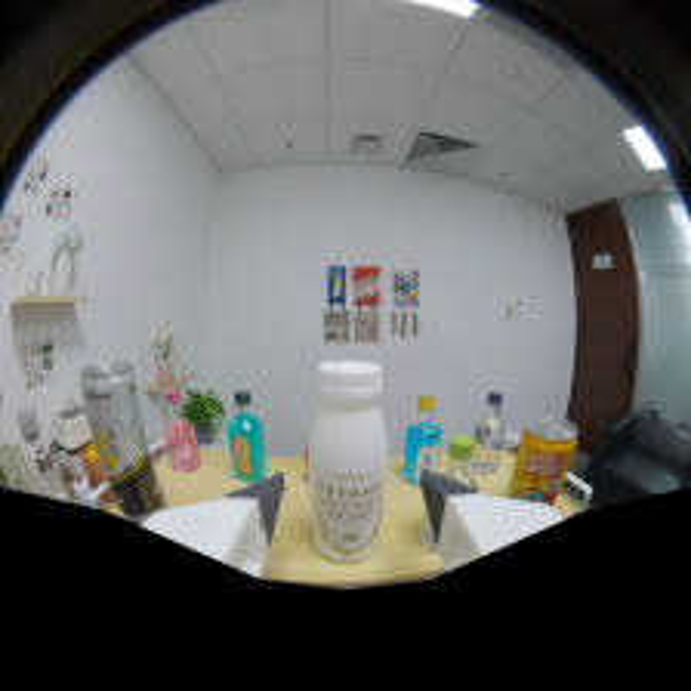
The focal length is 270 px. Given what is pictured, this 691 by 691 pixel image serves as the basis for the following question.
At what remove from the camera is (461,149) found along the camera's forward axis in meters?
1.465

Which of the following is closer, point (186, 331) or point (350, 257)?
point (186, 331)

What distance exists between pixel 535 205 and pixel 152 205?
3.247 meters

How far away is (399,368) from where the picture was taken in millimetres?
2014

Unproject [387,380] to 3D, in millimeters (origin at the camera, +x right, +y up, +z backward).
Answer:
(314, -255, -2018)

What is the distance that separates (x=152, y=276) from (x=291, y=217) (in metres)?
1.143

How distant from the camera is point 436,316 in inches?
78.48

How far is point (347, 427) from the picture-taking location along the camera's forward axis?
0.488 feet

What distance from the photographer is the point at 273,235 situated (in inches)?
74.30

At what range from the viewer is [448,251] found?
6.420ft

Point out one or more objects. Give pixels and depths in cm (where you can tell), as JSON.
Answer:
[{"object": "yellow can", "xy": [541, 461], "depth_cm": 15.1}, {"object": "teal bottle", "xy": [245, 436], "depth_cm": 25.4}, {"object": "clear bottle", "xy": [492, 430]}, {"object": "wooden table", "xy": [294, 559], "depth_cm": 15.4}, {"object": "pink bottle", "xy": [180, 442], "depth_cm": 25.3}, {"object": "blue bottle", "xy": [424, 439], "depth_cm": 25.9}]

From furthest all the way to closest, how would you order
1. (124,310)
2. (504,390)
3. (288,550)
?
(504,390), (124,310), (288,550)

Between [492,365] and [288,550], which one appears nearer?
[288,550]

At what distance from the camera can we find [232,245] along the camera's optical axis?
187.5 cm

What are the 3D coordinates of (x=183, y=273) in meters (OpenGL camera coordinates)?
(-1.071, 0.492, -1.501)

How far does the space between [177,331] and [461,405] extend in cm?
211.2

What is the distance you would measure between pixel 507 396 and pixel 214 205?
9.923ft

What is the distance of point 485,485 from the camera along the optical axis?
0.793ft
